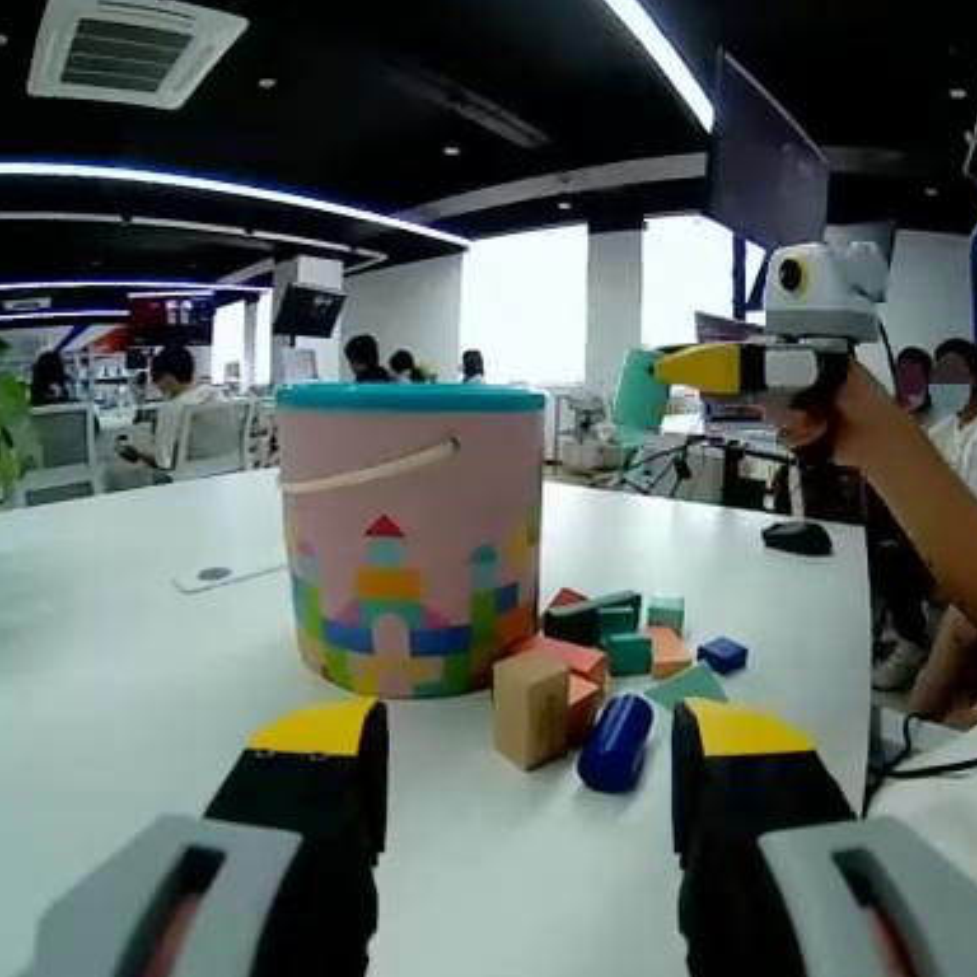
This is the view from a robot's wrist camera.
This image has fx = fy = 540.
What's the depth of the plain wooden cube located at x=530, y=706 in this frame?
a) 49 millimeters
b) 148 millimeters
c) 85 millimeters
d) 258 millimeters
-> d
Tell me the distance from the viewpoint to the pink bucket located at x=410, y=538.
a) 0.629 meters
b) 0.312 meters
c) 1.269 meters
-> b
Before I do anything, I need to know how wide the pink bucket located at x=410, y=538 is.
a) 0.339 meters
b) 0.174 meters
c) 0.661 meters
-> b
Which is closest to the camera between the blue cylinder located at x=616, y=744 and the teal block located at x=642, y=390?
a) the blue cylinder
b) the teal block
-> a
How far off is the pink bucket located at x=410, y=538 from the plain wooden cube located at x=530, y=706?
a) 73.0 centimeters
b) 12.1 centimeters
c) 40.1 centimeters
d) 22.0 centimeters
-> b
